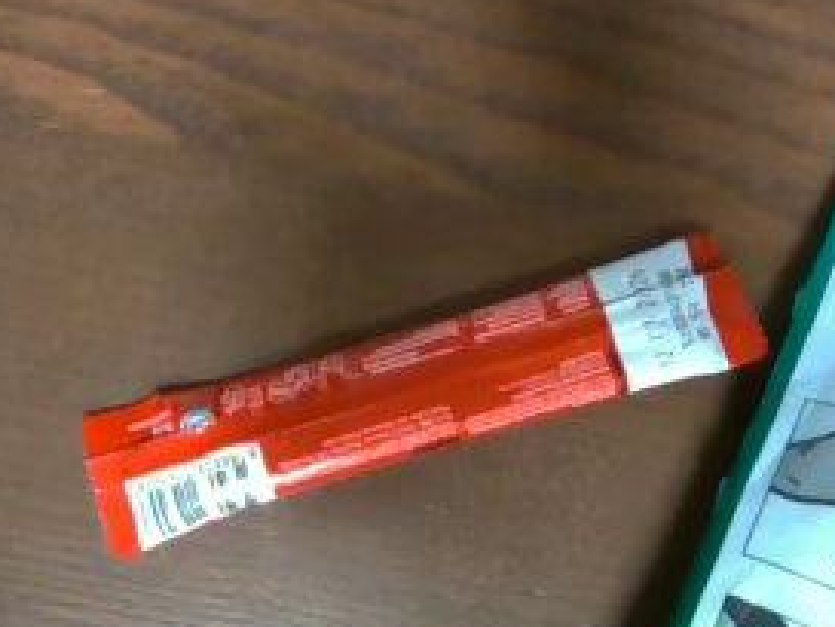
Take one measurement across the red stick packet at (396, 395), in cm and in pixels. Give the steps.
Real size ≈ 15.6 cm
Edges: (95, 490), (740, 288)
Size in pixels = √((740 − 95)² + (490 − 288)²) = 676 px
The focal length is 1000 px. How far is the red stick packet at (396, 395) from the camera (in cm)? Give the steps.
Depth = focal length × real size / size in pixels = 1000 × 15.6 / 676 = 23.1 cm
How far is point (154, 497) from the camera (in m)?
0.225
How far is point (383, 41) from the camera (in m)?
0.244
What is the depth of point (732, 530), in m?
0.212
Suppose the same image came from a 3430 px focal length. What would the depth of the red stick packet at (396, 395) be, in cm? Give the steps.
Depth = focal length × real size / size in pixels = 3430 × 15.6 / 676 = 79.2 cm
